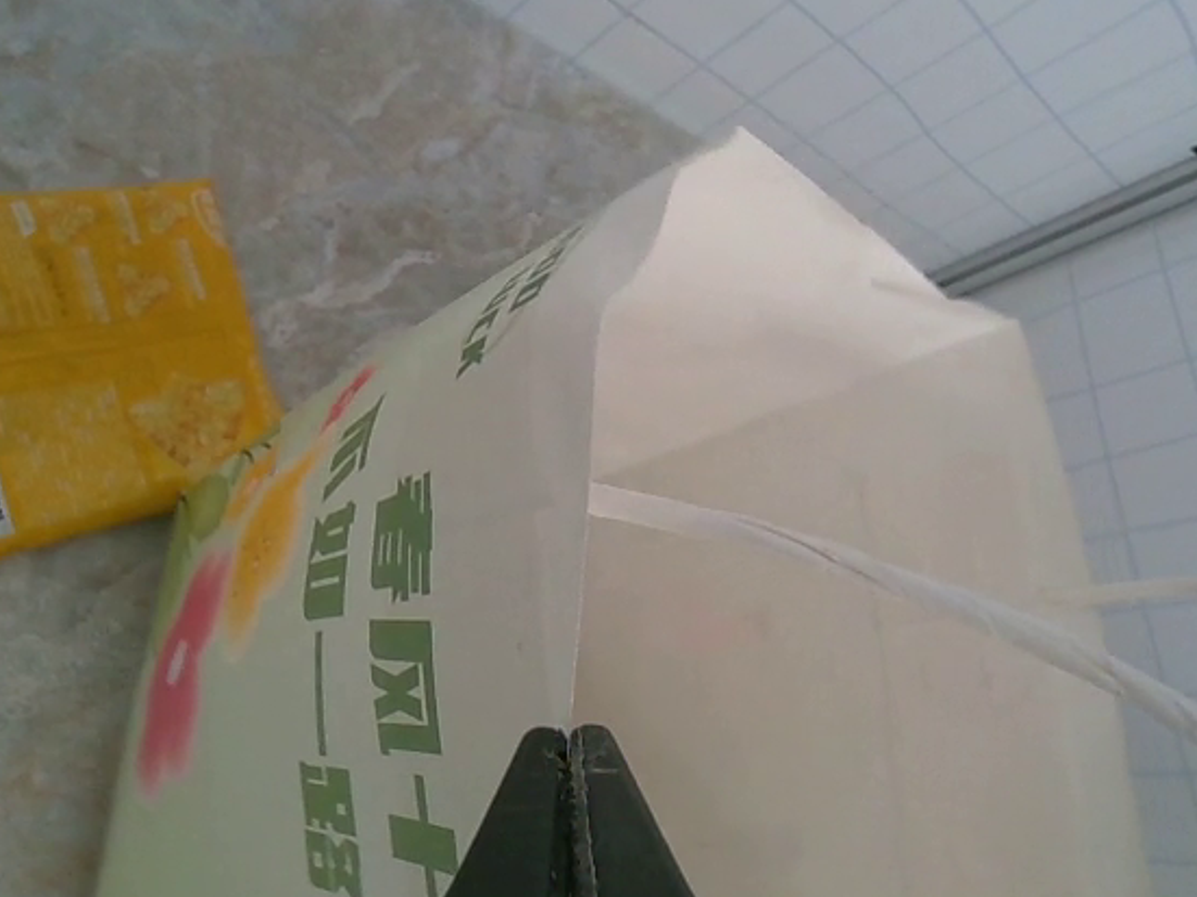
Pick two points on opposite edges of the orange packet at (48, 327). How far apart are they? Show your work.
Real size ≈ 13.1 cm
Edge pixels: (8, 193), (109, 526)
Apparent size = sqrt((109 - 8)^2 + (526 - 193)^2) = 348 px
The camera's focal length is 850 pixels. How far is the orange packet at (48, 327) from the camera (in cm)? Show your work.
Depth = focal length * real size / apparent size = 850 * 13.1 / 348 = 32.0 cm
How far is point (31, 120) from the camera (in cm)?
34.0
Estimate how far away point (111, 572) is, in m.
0.32
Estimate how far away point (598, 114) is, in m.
0.60
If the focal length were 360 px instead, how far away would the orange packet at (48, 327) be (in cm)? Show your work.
Depth = focal length * real size / apparent size = 360 * 13.1 / 348 = 13.6 cm
